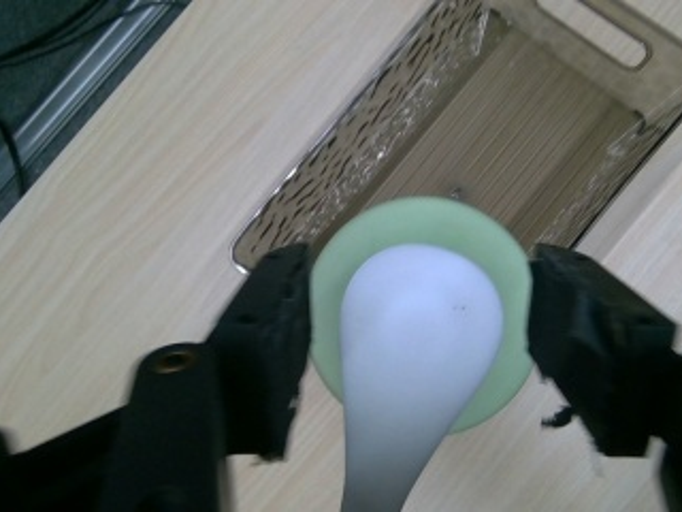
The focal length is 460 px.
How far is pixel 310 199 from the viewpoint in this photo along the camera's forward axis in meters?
0.320

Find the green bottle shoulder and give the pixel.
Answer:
(337,280)

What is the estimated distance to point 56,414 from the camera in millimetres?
374

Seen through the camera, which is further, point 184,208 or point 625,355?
point 184,208

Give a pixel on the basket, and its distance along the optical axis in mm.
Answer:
[614, 97], 314 mm

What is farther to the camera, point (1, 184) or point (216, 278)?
point (1, 184)

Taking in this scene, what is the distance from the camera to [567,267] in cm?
9.0

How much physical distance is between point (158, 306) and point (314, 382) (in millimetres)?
134

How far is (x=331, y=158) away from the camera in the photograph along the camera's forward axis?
0.303m

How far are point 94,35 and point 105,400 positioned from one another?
3.344ft

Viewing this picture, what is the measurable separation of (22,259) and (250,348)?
0.397 meters

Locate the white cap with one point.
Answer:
[420, 321]

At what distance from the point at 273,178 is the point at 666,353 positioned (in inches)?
12.47

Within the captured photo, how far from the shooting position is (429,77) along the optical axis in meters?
0.335

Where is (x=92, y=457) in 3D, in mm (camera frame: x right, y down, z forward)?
(-34, 28, 67)

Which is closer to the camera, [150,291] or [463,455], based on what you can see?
[463,455]

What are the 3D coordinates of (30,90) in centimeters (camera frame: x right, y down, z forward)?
(-70.1, -37.6, 111.1)

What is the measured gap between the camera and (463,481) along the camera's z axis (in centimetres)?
31.6

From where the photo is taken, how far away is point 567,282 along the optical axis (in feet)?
0.276

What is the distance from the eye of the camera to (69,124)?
3.573 ft
